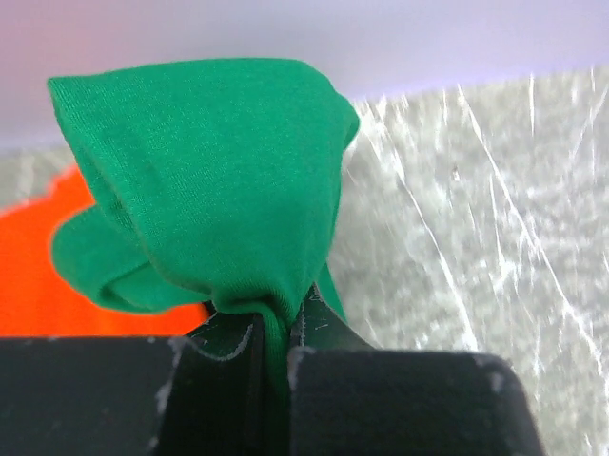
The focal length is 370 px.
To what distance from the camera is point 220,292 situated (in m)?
0.109

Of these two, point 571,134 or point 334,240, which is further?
point 571,134

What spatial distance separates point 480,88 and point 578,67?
12.9 cm

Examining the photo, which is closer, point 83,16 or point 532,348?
point 83,16

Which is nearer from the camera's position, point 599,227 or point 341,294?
point 341,294

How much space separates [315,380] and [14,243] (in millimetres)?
312

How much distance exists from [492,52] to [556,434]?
0.364 m

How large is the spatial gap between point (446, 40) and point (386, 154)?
10.9cm

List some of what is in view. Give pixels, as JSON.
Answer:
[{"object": "bright green knit cloth t-shirt", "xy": [209, 180]}]

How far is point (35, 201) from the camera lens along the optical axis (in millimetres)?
291

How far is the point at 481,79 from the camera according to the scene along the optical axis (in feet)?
1.274

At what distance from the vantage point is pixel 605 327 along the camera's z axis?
1.226 ft

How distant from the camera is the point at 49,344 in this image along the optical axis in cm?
3.4

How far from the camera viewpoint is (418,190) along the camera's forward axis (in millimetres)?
366

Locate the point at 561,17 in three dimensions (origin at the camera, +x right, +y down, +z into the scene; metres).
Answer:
(0.224, -0.184, 0.319)

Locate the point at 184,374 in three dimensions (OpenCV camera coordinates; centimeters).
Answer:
(-1.2, 1.4, 3.6)

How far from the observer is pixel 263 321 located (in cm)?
9.1

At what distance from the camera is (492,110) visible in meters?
0.393
